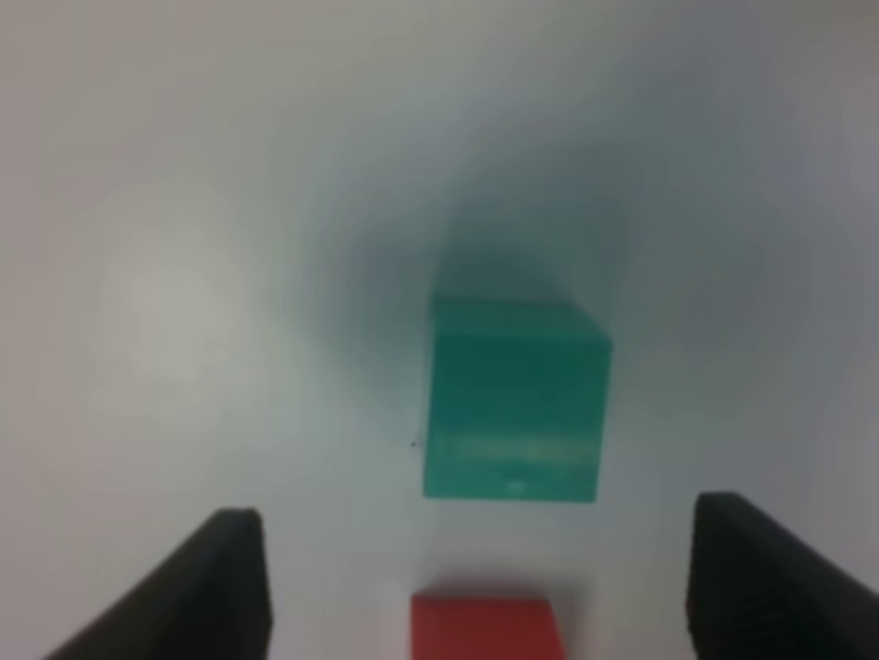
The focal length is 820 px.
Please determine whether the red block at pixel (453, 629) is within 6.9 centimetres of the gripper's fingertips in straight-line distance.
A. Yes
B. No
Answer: B. No
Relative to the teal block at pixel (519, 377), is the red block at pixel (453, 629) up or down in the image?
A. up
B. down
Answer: B. down
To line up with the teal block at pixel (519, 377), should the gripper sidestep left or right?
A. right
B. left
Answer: A. right
